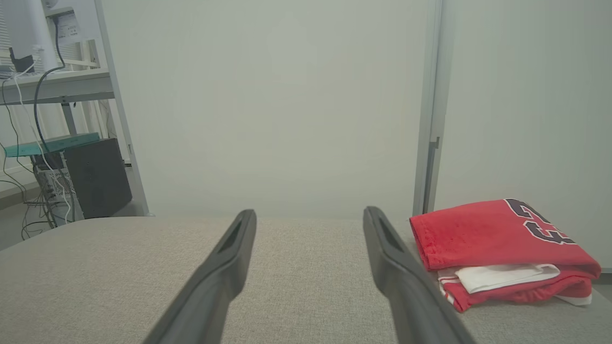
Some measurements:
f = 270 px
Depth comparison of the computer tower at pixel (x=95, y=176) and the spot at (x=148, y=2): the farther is the computer tower at pixel (x=95, y=176).
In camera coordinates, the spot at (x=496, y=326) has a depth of 27.2 cm.
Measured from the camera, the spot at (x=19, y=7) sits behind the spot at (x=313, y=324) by 68.9 cm.
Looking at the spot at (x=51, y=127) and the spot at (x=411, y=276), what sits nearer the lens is the spot at (x=411, y=276).
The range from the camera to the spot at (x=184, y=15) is 80.3 cm.
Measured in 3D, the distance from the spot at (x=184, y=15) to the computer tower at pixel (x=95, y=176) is 129.6 cm.
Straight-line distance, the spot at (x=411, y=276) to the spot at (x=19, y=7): 155.9 cm.
